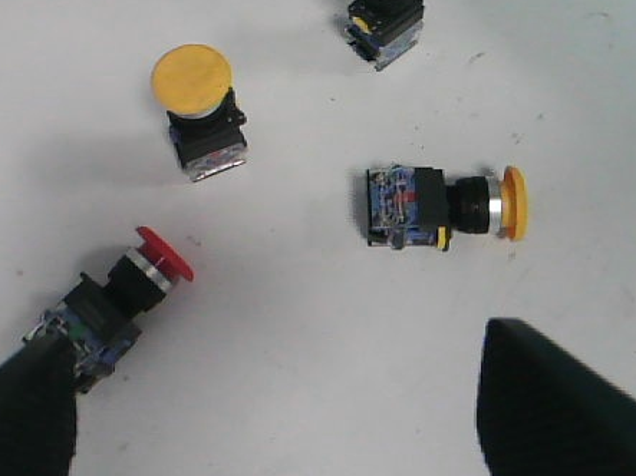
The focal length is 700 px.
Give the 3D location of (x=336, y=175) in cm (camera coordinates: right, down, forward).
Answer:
(1.0, -3.4, 38.2)

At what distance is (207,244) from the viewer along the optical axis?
36.8cm

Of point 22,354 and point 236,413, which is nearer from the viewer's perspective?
point 22,354

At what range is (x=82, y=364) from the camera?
0.320 m

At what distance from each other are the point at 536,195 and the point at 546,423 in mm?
305

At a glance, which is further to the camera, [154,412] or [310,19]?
[310,19]

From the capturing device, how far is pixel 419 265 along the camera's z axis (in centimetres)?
36.5

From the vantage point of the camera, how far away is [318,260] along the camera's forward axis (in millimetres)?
366

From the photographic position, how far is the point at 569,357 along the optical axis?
0.320 ft

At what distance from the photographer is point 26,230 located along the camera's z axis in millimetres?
371

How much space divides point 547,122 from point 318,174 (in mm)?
133

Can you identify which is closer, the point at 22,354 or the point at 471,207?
the point at 22,354

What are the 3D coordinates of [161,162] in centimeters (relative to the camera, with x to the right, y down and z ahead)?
(-8.6, -4.1, 38.4)

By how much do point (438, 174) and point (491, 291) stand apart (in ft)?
0.214

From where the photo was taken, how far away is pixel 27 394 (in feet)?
0.292

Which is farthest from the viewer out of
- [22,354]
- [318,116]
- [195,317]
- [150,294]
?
[318,116]

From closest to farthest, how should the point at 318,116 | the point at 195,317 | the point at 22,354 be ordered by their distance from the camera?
the point at 22,354 → the point at 195,317 → the point at 318,116

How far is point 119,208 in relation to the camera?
0.375m

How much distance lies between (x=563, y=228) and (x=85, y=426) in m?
0.257

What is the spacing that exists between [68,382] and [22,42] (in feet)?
1.200

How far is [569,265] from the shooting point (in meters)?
0.367

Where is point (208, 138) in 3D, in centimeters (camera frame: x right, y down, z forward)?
(-5.5, -5.0, 34.9)
